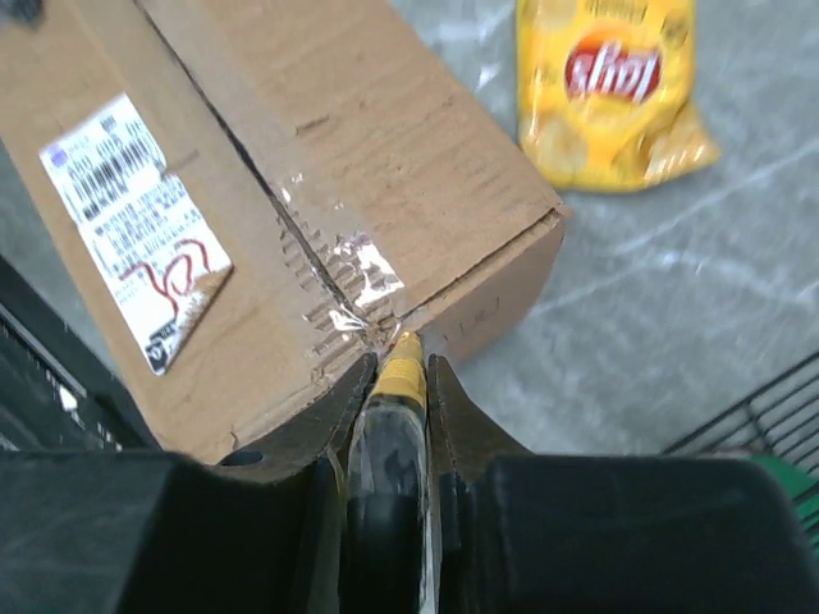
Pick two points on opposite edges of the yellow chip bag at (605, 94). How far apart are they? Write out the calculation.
Actual size ≈ 15.2 cm
Opposite edges: (518, 96), (689, 94)
Size in the image = √((689 − 518)² + (96 − 94)²) = 171 px
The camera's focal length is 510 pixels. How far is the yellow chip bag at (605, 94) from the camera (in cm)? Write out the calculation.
Distance from the camera = focal length × actual size ÷ size in the image = 510 × 15.2 ÷ 171 = 45.3 cm
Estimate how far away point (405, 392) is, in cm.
10.5
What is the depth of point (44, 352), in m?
0.427
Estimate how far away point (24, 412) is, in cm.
42.2
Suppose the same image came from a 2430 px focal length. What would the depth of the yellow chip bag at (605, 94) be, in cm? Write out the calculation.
Distance from the camera = focal length × actual size ÷ size in the image = 2430 × 15.2 ÷ 171 = 216.0 cm
